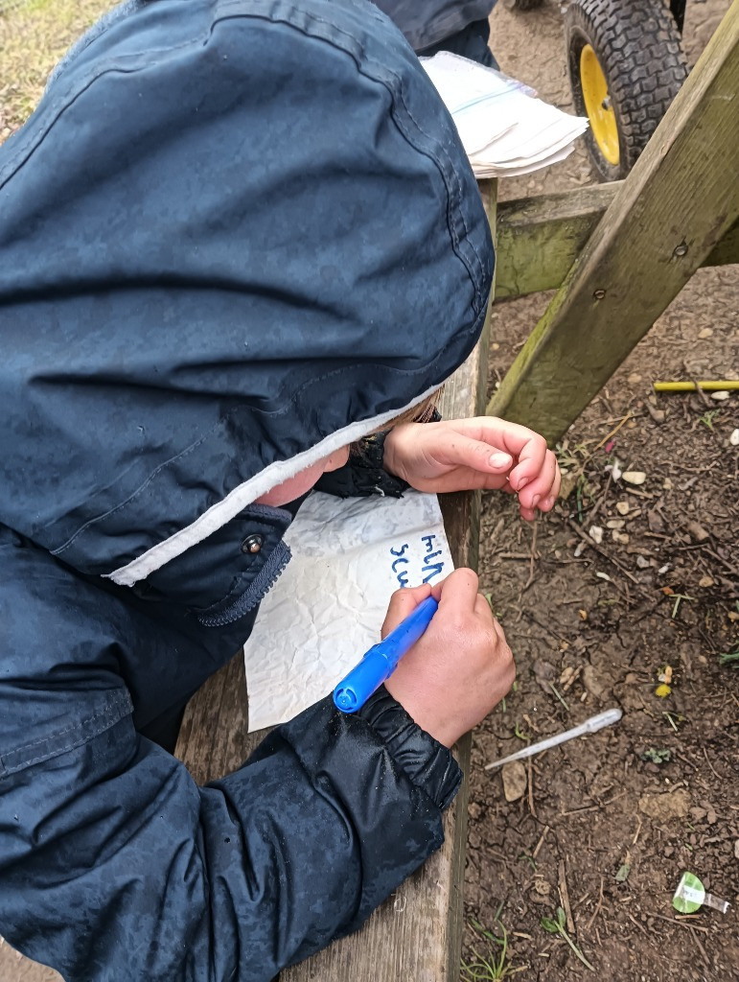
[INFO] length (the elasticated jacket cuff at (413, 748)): 78 millimetres.
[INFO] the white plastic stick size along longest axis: 147 millimetres.
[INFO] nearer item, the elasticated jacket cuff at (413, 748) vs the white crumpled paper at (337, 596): The elasticated jacket cuff.
